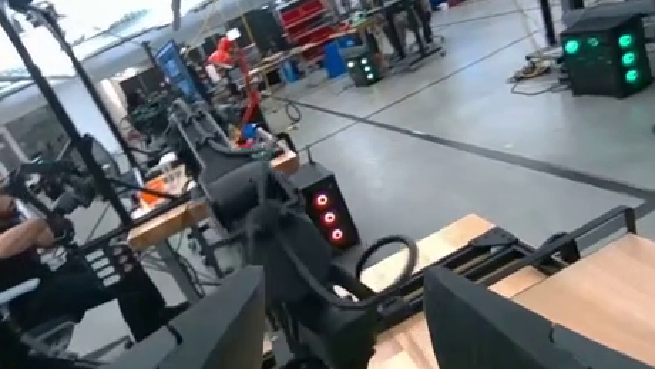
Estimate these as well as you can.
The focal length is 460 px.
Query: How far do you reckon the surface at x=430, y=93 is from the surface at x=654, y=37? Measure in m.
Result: Around 2.1 metres
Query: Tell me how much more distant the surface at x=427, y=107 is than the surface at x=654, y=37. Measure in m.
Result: Around 1.4 metres
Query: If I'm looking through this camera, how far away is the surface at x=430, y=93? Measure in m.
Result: Around 5.0 metres
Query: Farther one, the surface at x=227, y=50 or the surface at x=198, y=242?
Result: The surface at x=198, y=242
